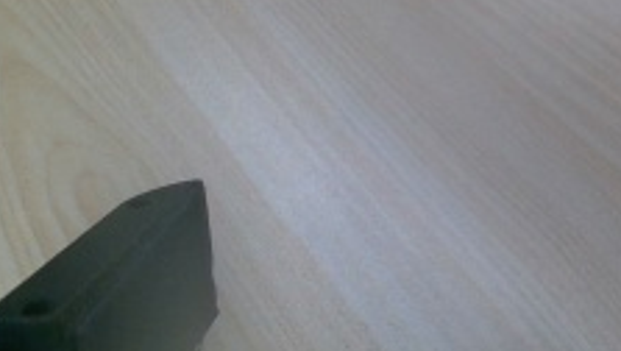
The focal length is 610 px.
<question>What's the distance from my viewpoint to the spot at column 54, row 199? In cm, please. No need to be exact. Number only.</question>
<answer>17</answer>
<question>Depth of the spot at column 240, row 20 from the viewer? In cm, please. No need to be exact. Number only.</question>
<answer>20</answer>
<question>How far away from the viewer does the spot at column 463, row 310 sit? In cm, please. No need to be exact. Number only.</question>
<answer>14</answer>
